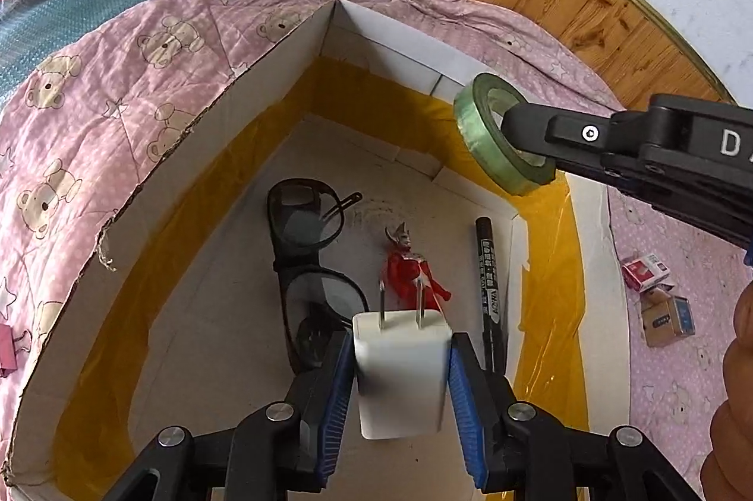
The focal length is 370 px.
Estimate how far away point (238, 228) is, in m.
0.225
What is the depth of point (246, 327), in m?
0.206
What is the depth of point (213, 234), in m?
0.203
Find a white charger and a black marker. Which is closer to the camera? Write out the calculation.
White charger: at (403, 348), depth ~ 10.8 cm
Black marker: at (495, 361), depth ~ 25.1 cm
Compare the depths: 10.8 < 25.1
Closer to the camera: white charger
